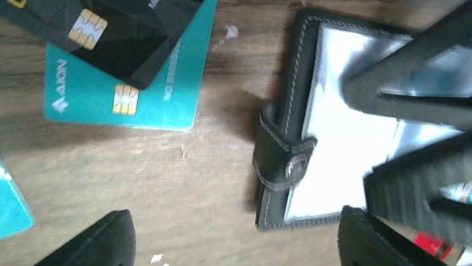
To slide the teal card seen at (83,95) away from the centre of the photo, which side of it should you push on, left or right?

right

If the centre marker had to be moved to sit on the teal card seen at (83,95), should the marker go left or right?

left

